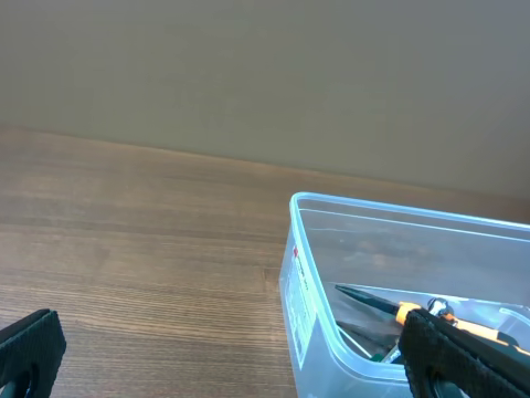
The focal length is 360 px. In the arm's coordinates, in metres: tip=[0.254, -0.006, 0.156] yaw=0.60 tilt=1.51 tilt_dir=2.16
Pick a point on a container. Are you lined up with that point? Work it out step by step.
Container: at (414, 254)
Going straight down, the gripper lands: below the picture
Error right in the picture ≈ 0.205 m
Error up in the picture ≈ 0.224 m
Picture right, in the arm's axes = (cos(yaw), sin(yaw)) = (cos(0.60), sin(0.60)) = (0.825, 0.565)
Picture up, in the arm's axes = (-sin(yaw), cos(yaw)) = (-0.565, 0.825)
Move = error right × picture right + error up × picture up = 0.205 × (0.825, 0.565) + 0.224 × (-0.565, 0.825) = (0.043, 0.301) m
Goal = tip + move = (0.254, -0.006) + (0.043, 0.301) = (0.297, 0.295) m
Distance to move = √(0.043² + 0.301²) = 0.304 m
Lined up (within 0.02 m)? 0.304 ≥ 0.02, so no
